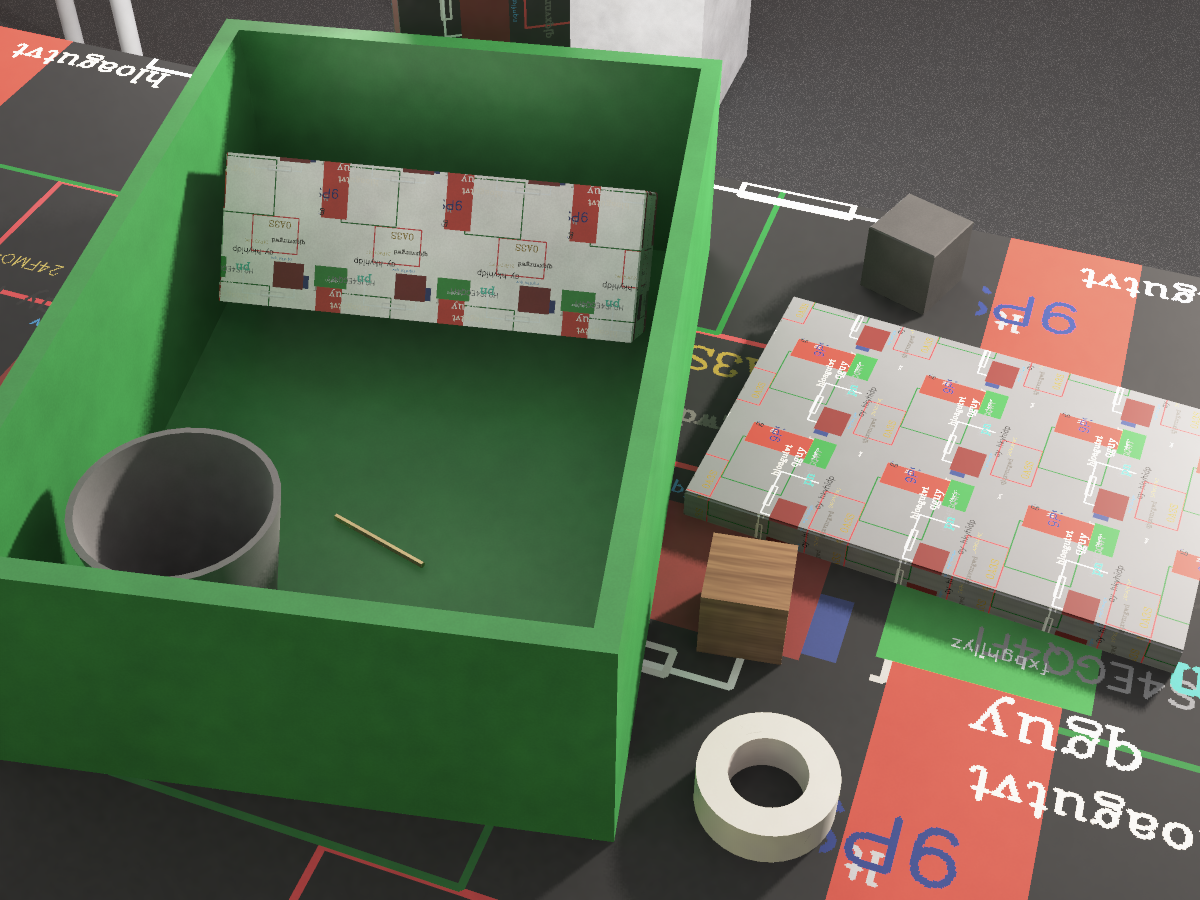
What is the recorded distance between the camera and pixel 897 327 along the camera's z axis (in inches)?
31.86

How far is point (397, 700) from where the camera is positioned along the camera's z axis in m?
0.57

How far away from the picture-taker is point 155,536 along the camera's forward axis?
68.1 centimetres

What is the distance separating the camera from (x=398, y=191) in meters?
0.76

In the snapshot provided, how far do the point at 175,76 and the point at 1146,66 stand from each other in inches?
80.58

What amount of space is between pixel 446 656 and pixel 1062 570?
0.30 m

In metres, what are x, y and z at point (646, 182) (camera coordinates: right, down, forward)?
(0.025, -0.144, 0.842)

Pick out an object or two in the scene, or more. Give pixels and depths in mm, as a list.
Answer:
- cup [181,509]: 681 mm

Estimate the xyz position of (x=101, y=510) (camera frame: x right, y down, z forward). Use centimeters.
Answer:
(-20.7, 2.5, 65.1)

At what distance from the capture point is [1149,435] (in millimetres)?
754

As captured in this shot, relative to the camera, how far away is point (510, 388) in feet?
2.60

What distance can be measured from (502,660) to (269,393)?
0.982 feet

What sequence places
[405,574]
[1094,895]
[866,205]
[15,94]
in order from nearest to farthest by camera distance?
[1094,895] → [405,574] → [15,94] → [866,205]

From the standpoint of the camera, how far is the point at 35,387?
630 mm

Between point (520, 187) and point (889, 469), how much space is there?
0.22 m

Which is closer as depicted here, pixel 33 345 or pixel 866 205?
pixel 33 345

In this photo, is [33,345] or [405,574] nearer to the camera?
[33,345]

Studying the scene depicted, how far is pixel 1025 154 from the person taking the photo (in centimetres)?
244.0
